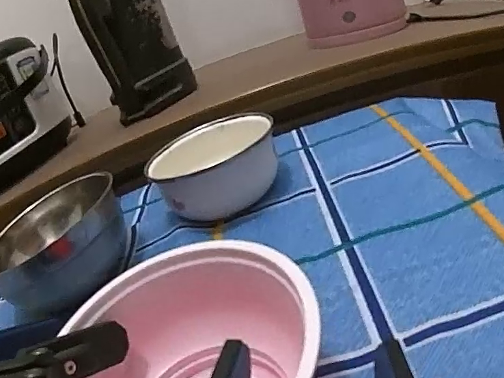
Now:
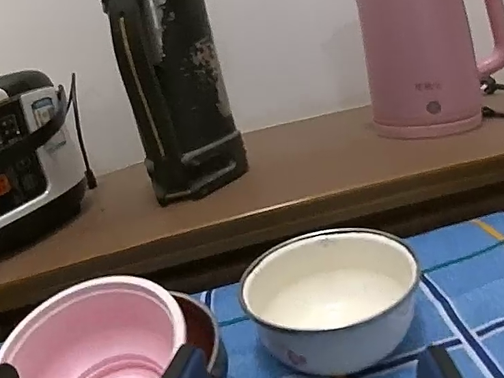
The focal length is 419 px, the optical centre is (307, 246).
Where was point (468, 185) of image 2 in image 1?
[368, 77]
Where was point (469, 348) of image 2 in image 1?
[319, 193]
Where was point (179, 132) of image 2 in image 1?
[131, 66]
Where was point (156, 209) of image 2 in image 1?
[120, 129]
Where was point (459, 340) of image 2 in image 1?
[314, 189]
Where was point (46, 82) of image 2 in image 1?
[29, 45]
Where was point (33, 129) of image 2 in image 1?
[19, 83]
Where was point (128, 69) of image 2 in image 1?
[83, 23]
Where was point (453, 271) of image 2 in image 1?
[331, 143]
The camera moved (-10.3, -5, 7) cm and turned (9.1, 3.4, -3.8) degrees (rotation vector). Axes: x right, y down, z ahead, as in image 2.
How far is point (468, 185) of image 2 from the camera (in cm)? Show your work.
In image 1: (368, 77)
Lens distortion: too large to triangulate
Estimated depth ≈ 37.0 cm
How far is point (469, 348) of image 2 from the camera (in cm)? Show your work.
In image 1: (319, 193)
Lens distortion: too large to triangulate
Estimated depth ≈ 22.7 cm
